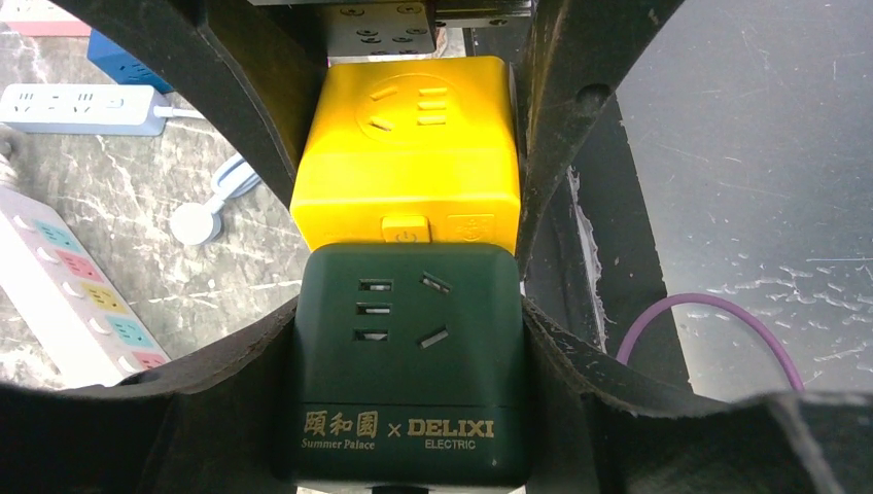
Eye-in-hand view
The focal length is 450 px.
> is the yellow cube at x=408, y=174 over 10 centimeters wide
No
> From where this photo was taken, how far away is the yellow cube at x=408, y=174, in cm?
Around 11.1 centimeters.
